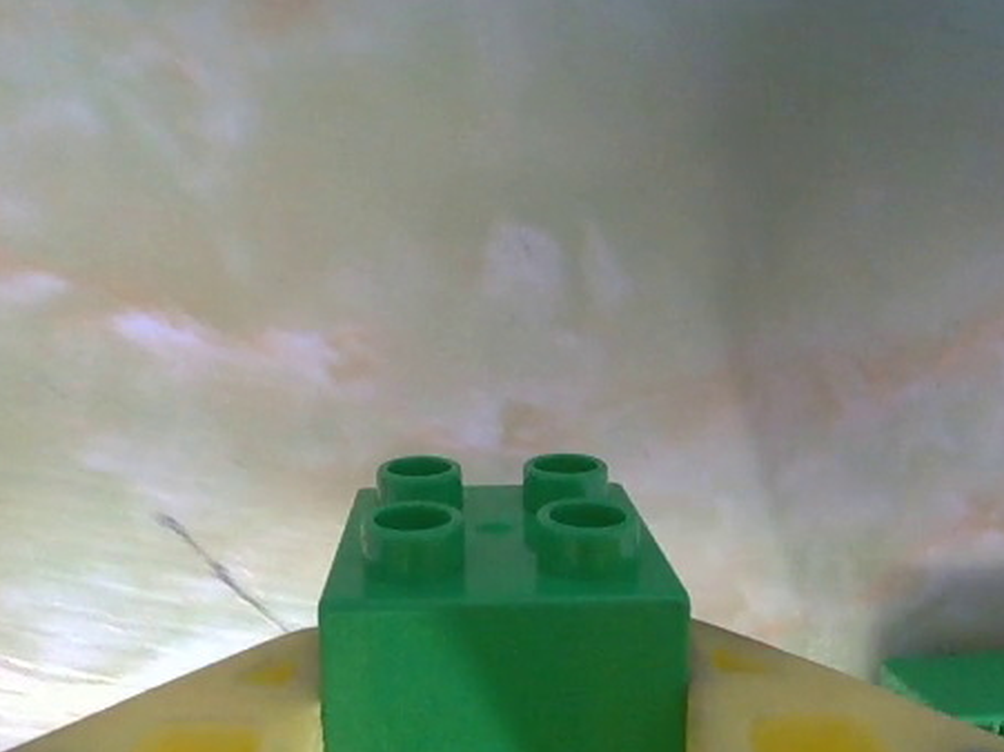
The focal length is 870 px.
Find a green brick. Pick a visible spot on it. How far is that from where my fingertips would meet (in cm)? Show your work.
Where the fingertips would meet: pixel (501, 670), depth ~ 9.3 cm
Green brick: pixel (506, 624), depth ~ 7.1 cm
Forward = object depth - fingertip depth = 7.1 - 9.3 = -2.2 cm
Right of the fingertips ~ 0.0 cm
Down from the fingertips ~ -1.3 cm
Straight-line distance = sqrt(forward**2 + right**2 + down**2) = sqrt((-2.2)**2 + 0.0**2 + (-1.3)**2) = 2.6 cm
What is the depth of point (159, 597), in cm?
14.1
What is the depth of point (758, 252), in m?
0.141
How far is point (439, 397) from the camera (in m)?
0.140
